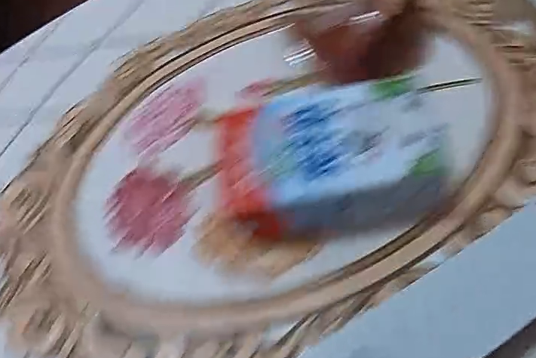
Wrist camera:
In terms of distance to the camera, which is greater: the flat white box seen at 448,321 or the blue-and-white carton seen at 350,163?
The more distant is the blue-and-white carton.
